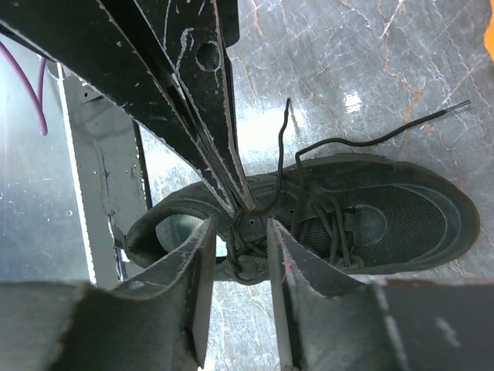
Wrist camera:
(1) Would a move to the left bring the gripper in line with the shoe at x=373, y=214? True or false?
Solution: false
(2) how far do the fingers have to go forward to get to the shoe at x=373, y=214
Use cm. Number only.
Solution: 4
